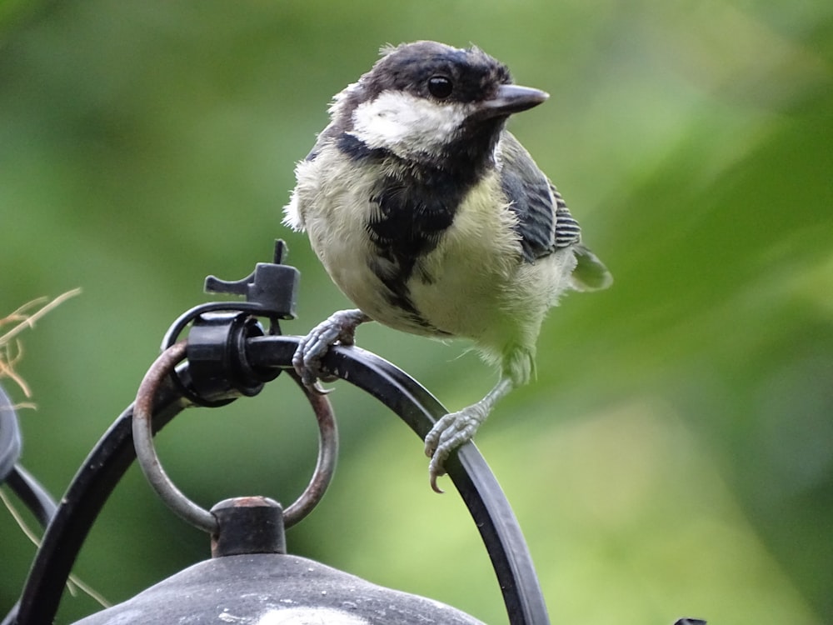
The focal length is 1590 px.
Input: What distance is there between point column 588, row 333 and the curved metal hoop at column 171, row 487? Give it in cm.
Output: 7.7
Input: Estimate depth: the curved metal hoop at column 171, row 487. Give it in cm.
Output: 27.3
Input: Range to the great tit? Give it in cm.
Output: 33.2
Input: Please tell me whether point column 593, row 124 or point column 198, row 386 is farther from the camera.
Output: point column 593, row 124
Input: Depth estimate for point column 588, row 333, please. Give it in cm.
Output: 28.0
